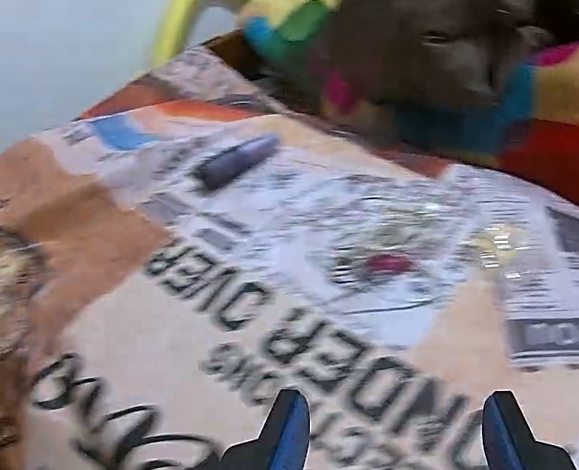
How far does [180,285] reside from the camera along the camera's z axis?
0.350m

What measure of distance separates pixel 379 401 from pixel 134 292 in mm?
206

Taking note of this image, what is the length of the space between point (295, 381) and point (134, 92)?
56.5cm

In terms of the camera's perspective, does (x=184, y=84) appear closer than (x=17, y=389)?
No

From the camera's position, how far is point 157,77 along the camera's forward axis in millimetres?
713

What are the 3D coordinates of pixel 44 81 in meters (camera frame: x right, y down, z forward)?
(-0.650, -0.404, 1.100)

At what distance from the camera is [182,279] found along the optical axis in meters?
0.355

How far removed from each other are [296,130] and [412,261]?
0.226m

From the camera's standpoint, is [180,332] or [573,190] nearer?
[180,332]

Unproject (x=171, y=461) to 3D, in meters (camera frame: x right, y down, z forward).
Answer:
(-0.071, 0.124, 0.246)

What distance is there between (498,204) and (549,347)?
132 millimetres

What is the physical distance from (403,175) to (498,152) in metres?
0.124

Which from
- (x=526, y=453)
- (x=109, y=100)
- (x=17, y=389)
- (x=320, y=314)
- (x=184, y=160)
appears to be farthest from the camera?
(x=109, y=100)

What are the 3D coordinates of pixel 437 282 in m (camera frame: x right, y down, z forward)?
(0.095, 0.030, 0.298)

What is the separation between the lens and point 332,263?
330 mm

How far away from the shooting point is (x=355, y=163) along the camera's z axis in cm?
41.7

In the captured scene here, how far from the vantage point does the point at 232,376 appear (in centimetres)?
28.0

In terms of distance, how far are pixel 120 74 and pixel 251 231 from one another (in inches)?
42.31

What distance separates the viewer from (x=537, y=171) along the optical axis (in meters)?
0.408

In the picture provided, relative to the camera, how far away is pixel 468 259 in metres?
0.306

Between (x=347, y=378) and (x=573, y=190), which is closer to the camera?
(x=347, y=378)

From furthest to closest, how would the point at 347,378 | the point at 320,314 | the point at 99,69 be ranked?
1. the point at 99,69
2. the point at 320,314
3. the point at 347,378

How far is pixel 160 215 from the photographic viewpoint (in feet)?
1.393
